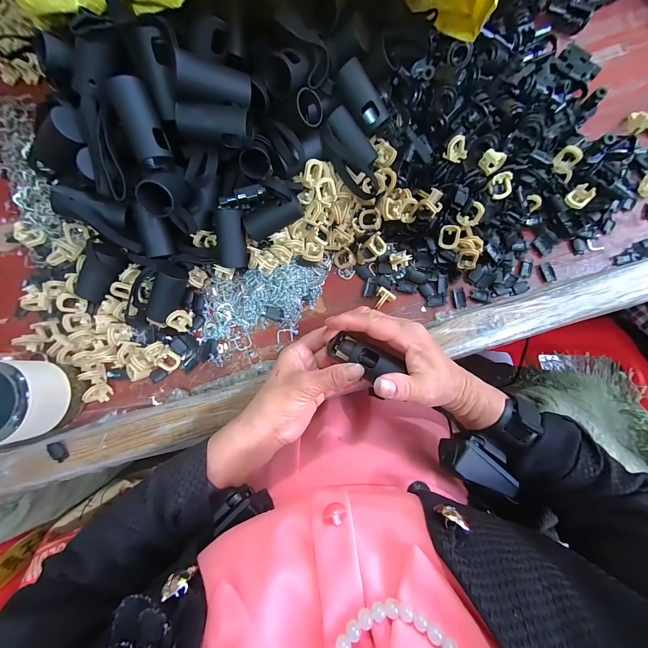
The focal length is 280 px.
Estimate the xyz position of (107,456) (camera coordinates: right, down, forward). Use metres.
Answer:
(-0.235, 0.143, 0.298)

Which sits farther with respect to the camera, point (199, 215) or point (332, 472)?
point (199, 215)

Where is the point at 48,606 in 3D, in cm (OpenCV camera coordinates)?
(-18.5, 18.9, 18.4)

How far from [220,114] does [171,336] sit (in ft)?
0.758

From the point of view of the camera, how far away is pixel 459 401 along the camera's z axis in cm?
23.7

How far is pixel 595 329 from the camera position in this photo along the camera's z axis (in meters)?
0.653

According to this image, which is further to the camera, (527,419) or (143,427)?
(143,427)

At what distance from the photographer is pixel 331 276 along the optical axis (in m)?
0.338

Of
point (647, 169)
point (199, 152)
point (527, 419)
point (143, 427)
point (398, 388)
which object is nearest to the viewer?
point (398, 388)

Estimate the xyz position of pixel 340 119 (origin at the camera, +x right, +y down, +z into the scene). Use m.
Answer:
(0.016, -0.209, 0.281)

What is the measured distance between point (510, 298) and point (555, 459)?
173mm

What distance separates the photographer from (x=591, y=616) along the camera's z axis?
0.137 m

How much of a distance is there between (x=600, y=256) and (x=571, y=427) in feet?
0.751

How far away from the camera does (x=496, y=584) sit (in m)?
0.139

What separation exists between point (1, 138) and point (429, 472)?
2.169ft

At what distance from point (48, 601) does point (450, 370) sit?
1.084 feet

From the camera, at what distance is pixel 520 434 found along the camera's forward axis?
23.3 cm

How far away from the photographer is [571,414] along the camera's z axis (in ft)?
1.022

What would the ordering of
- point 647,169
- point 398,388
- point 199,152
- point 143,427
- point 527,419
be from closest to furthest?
point 398,388 → point 527,419 → point 199,152 → point 143,427 → point 647,169

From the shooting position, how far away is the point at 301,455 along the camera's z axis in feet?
0.916

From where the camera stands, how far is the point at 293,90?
246 millimetres

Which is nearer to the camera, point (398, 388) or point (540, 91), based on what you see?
point (398, 388)

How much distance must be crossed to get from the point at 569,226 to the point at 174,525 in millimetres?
499
